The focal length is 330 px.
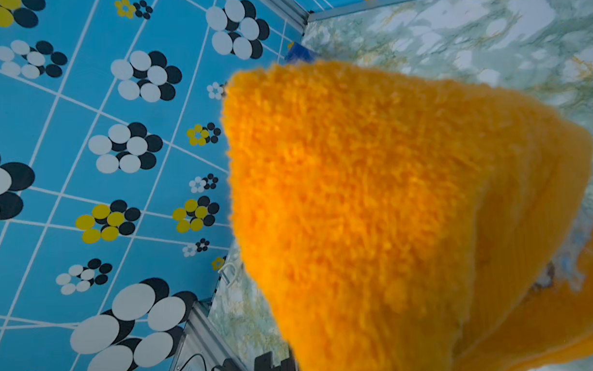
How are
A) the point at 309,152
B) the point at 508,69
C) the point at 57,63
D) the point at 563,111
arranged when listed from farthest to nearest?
the point at 57,63 → the point at 508,69 → the point at 563,111 → the point at 309,152

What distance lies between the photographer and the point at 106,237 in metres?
0.741

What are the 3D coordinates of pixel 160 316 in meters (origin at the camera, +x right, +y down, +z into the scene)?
(-0.299, 0.280, 0.829)

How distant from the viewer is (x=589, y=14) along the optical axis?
0.319m

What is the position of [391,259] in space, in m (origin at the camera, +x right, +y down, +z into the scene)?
(0.017, 0.012, 0.056)

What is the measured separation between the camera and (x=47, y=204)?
2.251ft

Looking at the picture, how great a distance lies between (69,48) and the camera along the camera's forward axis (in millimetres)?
653

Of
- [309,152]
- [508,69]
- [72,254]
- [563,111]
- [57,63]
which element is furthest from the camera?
[72,254]

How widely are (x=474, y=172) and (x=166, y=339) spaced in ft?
3.024

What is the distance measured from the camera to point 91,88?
0.681m

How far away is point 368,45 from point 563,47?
0.341m

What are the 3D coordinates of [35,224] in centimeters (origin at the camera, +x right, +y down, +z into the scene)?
(-45.1, 6.3, 68.3)

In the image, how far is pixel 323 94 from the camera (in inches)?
2.50

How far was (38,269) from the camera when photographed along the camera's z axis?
2.291 ft

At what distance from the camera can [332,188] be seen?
0.060 metres

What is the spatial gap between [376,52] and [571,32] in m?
0.316

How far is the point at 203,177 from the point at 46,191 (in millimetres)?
267

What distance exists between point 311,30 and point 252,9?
14.8 cm

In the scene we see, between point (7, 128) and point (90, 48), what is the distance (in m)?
0.179

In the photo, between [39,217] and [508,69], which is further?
[39,217]

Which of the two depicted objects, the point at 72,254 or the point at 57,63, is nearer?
the point at 57,63

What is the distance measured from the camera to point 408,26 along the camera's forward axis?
54.1cm

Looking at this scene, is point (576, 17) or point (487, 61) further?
point (487, 61)
